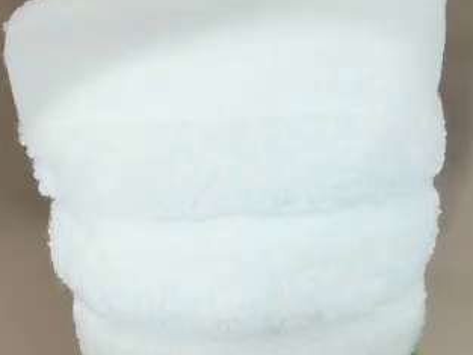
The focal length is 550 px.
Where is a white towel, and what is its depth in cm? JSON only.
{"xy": [227, 97], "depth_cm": 7.6}
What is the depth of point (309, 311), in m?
0.083
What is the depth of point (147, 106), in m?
0.077
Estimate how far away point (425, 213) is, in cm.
8.9
